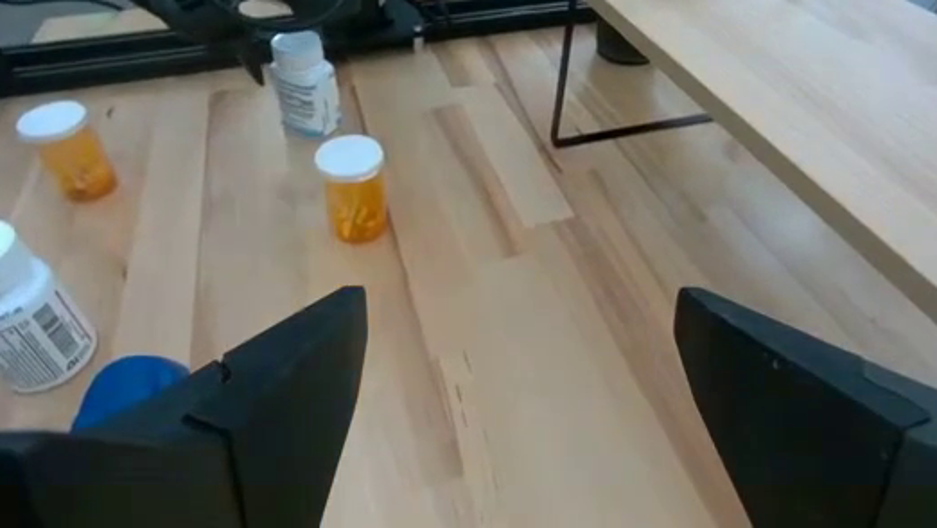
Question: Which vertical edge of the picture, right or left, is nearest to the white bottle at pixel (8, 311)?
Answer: left

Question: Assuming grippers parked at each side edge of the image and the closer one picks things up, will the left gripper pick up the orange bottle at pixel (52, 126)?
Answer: yes

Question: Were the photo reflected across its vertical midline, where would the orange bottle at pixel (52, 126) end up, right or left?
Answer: right

